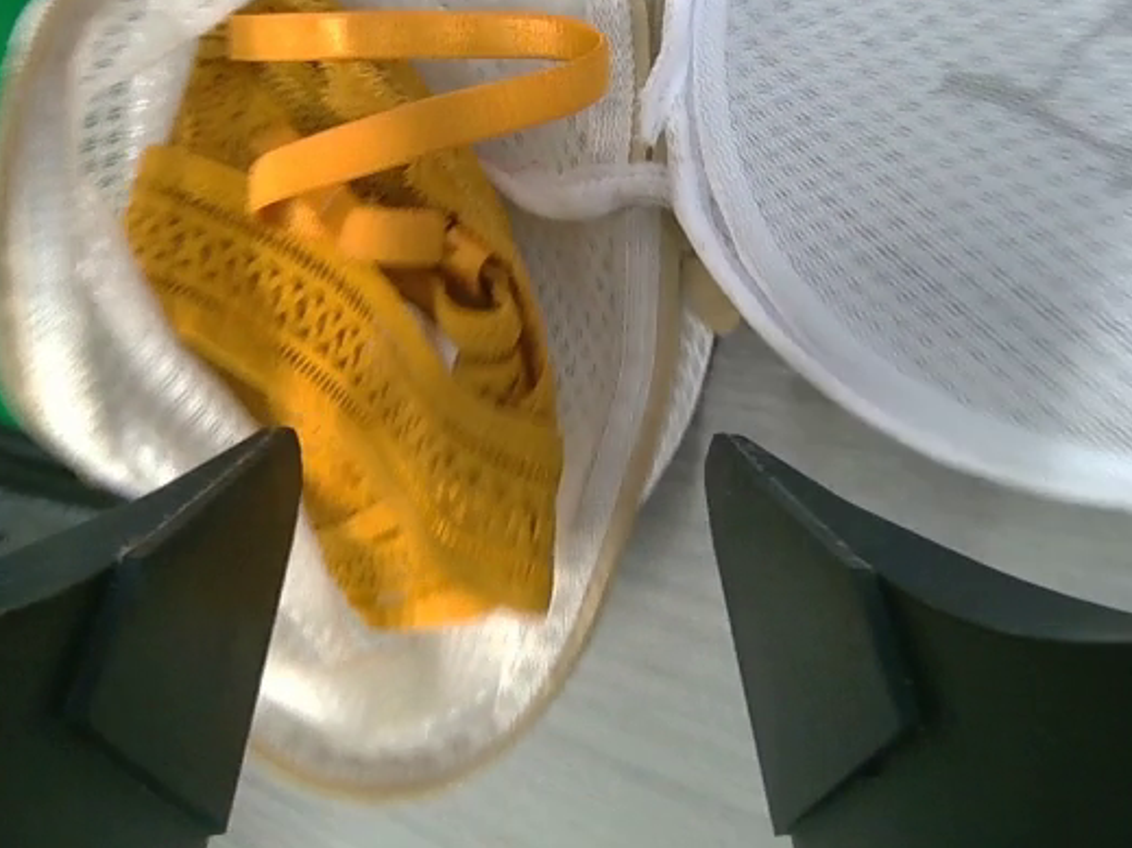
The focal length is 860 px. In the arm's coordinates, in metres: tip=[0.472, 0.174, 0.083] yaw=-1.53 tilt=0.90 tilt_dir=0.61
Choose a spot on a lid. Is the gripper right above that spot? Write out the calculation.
Lid: pixel (928, 94)
Spot straight below the gripper: (522, 439)
Gap right in the image ~ 0.056 m
Gap up in the image ~ 0.063 m
Image right, in the arm's axes = (cos(yaw), sin(yaw)) = (cos(-1.53), sin(-1.53)) = (0.041, -0.999)
Image up, in the arm's axes = (-sin(yaw), cos(yaw)) = (0.999, 0.041)
Move = gap right * image right + gap up * image up = 0.056 * (0.041, -0.999) + 0.063 * (0.999, 0.041) = (0.065, -0.053) m
Goal = tip + move = (0.472, 0.174) + (0.065, -0.053) = (0.537, 0.121) m
Length of the move = sqrt(0.065**2 + (-0.053)**2) = 0.084 m
Lined up (within 0.02 m)? 0.084 >= 0.02, so no
